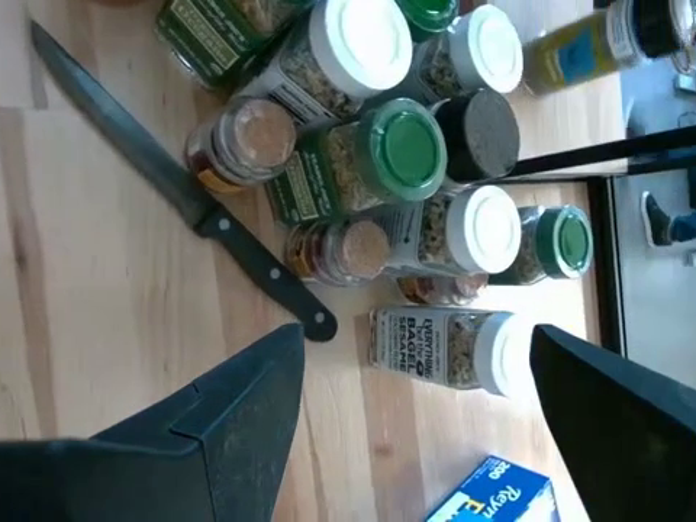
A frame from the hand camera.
Question: Which side of the black cap @ (474, 116) is the inner side, facing the white-capped jar @ (340, 63), in the image, left or right?
Answer: left

Question: If objects were handed over in order from the top of the image to the bottom, which of the green-capped jar @ (369, 164) or the white-capped jar @ (340, 63) would be handed over first?
Answer: the white-capped jar

Question: If someone pokes the right side of the green-capped jar @ (369, 164) from the camera's perspective, does it slide farther or closer with respect to the black cap @ (474, 116)?
Answer: farther

